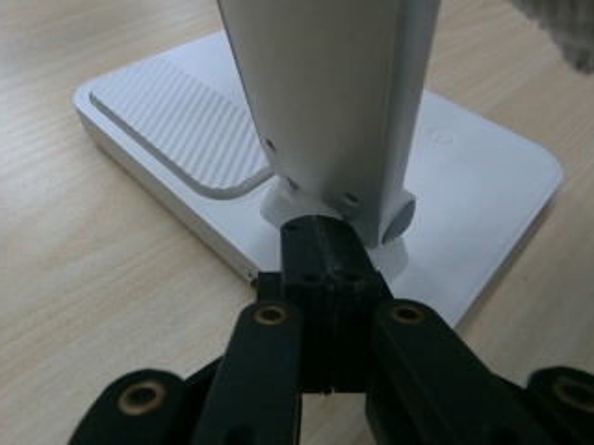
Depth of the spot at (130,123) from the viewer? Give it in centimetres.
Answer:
14.7
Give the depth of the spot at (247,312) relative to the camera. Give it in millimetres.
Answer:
71
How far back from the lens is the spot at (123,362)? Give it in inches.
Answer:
4.5
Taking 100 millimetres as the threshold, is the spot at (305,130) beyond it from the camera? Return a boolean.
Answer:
False
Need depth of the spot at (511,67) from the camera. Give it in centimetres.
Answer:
22.6
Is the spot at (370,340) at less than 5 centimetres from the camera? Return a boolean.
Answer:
False
